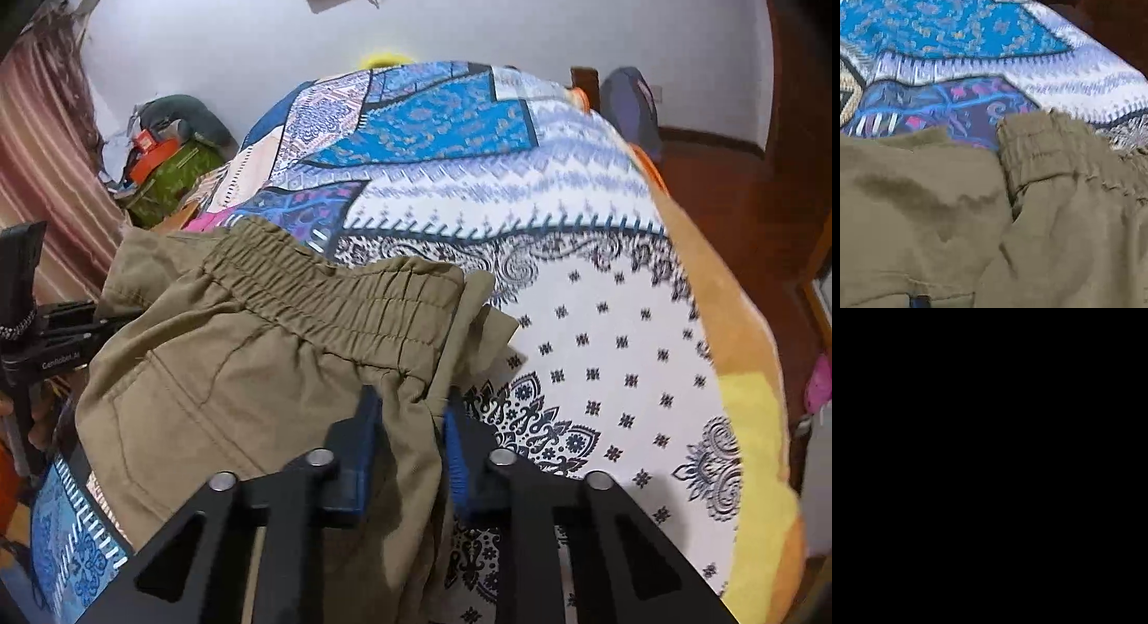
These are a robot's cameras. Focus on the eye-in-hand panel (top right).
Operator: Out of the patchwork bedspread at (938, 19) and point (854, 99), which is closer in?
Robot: Point (854, 99), it seems.
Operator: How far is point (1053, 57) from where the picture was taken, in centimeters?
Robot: Close to 36.5 centimeters.
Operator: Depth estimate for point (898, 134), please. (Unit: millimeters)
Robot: Its depth is about 181 millimeters.
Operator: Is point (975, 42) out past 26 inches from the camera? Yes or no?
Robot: no
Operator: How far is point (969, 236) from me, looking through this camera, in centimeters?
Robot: Roughly 13.2 centimeters from the viewpoint.
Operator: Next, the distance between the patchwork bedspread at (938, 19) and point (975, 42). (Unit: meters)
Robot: ~0.061 meters
